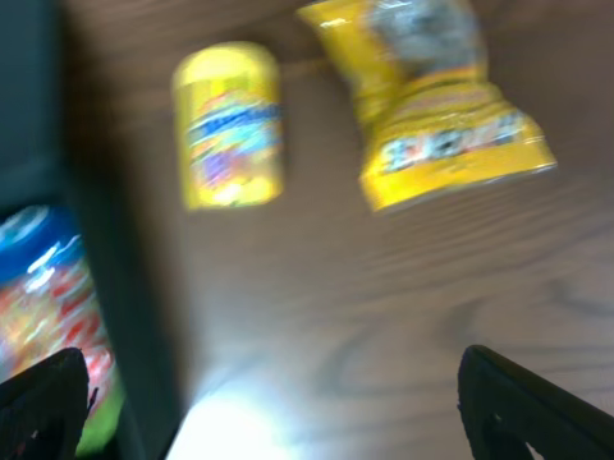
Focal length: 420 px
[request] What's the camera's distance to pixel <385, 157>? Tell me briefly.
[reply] Its depth is about 255 mm.
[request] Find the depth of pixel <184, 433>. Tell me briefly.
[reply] Maybe 289 mm.
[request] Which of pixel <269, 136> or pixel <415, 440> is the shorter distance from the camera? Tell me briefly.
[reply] Pixel <269, 136> is closest.
